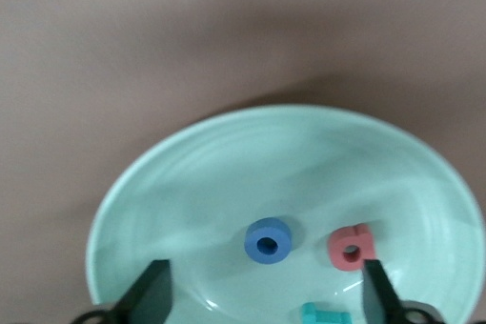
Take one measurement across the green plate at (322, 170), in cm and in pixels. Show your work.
Real span ≈ 18.3 cm
Edge pixels: (91, 231), (484, 231)
Span in the image = 484 − 91 = 393 px
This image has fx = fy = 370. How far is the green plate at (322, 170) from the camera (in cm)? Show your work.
Distance = focal length × real span ÷ span in the image = 370 × 18.3 ÷ 393 = 17.2 cm
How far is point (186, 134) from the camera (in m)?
0.144
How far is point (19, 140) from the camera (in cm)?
17.3
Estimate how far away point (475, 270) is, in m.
0.187
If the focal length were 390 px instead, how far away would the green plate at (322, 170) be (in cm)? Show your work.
Distance = focal length × real span ÷ span in the image = 390 × 18.3 ÷ 393 = 18.2 cm
